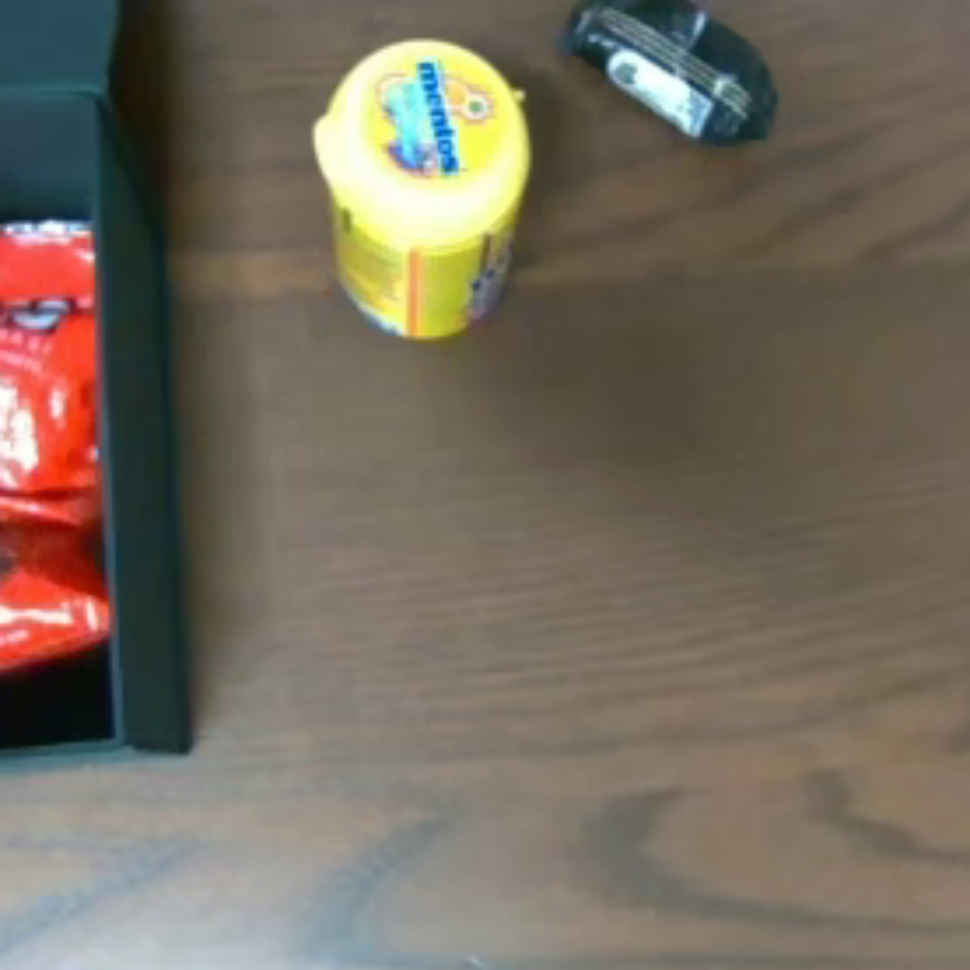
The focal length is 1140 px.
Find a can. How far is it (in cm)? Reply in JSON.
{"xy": [421, 127], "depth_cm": 30.3}
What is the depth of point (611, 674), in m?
0.383
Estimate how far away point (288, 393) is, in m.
0.384
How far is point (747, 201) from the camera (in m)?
0.413
